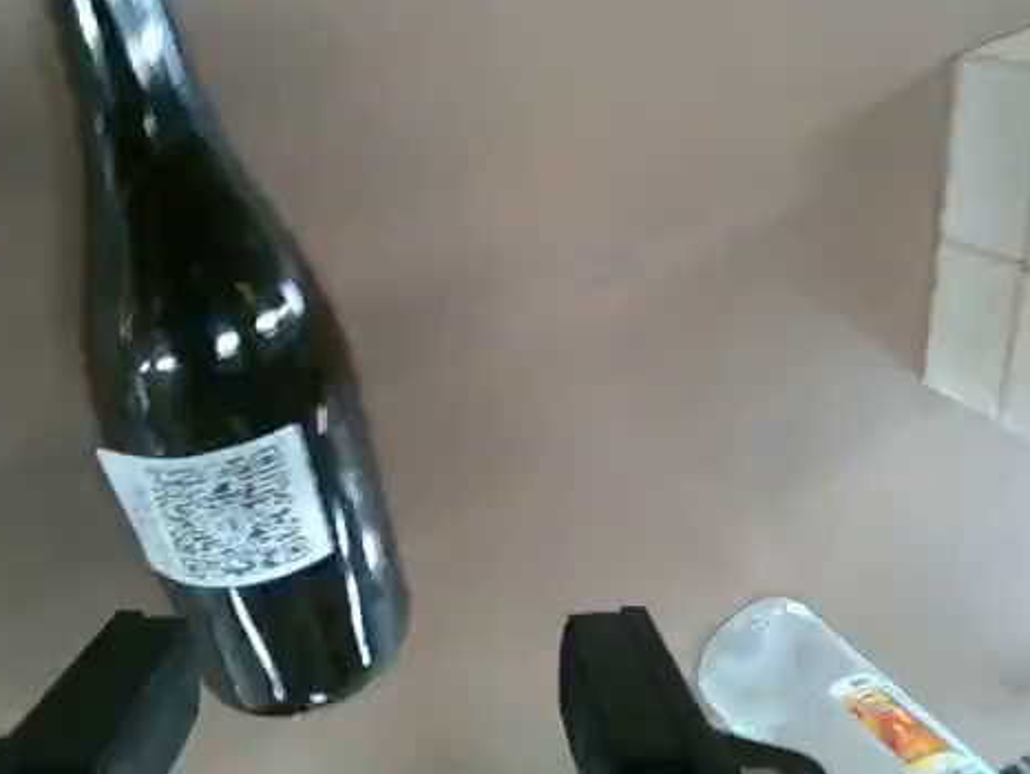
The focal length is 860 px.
### Which side of the image centre is crowded by the dark bottle at (x=239, y=461), left or right?
left

### To look directly at the dark bottle at (x=239, y=461), should a person sharing the camera's viewpoint turn right or left?
left

